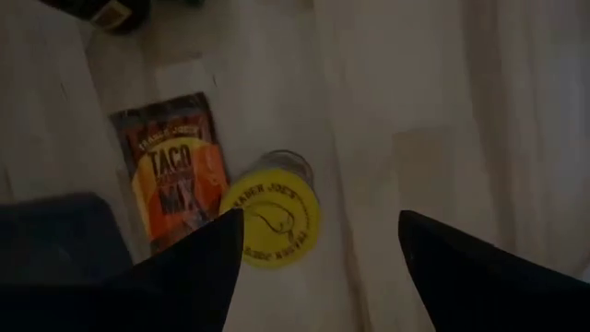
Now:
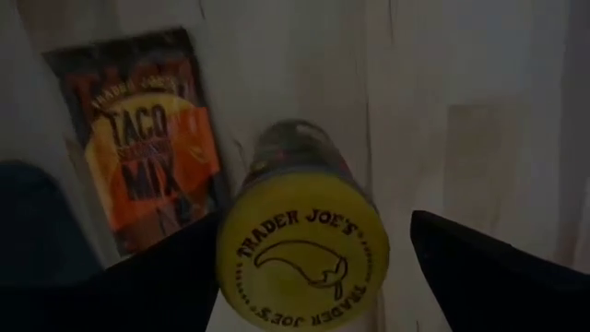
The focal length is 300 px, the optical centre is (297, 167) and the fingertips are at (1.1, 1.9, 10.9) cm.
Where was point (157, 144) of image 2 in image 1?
[183, 173]
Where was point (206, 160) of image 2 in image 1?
[218, 183]
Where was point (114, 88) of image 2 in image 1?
[155, 135]
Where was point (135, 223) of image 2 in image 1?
[165, 232]
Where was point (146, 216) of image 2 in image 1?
[174, 226]
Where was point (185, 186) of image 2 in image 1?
[203, 203]
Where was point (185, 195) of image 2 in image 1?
[203, 210]
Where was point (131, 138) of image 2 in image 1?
[165, 169]
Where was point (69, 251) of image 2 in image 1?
[116, 256]
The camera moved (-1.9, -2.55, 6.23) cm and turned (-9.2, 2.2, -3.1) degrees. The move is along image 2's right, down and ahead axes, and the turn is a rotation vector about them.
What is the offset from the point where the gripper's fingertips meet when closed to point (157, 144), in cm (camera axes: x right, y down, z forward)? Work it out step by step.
Same point in image 1: (183, 173)
Lens distortion: small
With the camera's turn undone = (183, 173) rotated by (9.2, -2.2, 3.1) degrees = (169, 118)
Parallax in y = 118 - 144 = -26 px
Pixels from centre = 118 - 167 = -49 px
Depth = (focal length * move down - pixels from centre * move ahead) / parallax = (300 * (-2.55) - (-49) * 6.23) / (-26) = (-765 - (-305.27)) / (-26) = -459.73 / (-26) = 17.7 cm
Right of the camera = (x - centre x) * depth / focal length = (157 - 297) * 17.7 / 300 = -8.3 cm
Down from the camera = (y - centre y) * depth / focal length = (144 - 167) * 17.7 / 300 = -1.4 cm
From the fingertips = (right, down, depth) - fingertips = (-8.3, -1.4, 17.7) - (1.1, 1.9, 10.9) = (-9.4, -3.3, 6.8) cm
If I closed now, would that point be between the fingertips? no
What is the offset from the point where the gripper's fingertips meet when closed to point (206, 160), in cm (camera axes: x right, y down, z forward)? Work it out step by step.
Same point in image 1: (218, 183)
Lens distortion: small
With the camera's turn undone = (218, 183) rotated by (9.2, -2.2, 3.1) degrees = (206, 130)
Parallax in y = 130 - 160 = -30 px
Pixels from centre = 130 - 167 = -37 px
Depth = (focal length * move down - pixels from centre * move ahead) / parallax = (300 * (-2.55) - (-37) * 6.23) / (-30) = (-765 - (-230.51)) / (-30) = -534.49 / (-30) = 17.8 cm
Right of the camera = (x - centre x) * depth / focal length = (206 - 297) * 17.8 / 300 = -5.4 cm
Down from the camera = (y - centre y) * depth / focal length = (160 - 167) * 17.8 / 300 = -0.4 cm
From the fingertips = (right, down, depth) - fingertips = (-5.4, -0.4, 17.8) - (1.1, 1.9, 10.9) = (-6.5, -2.3, 6.9) cm
If I closed now, would that point be between the fingertips? no
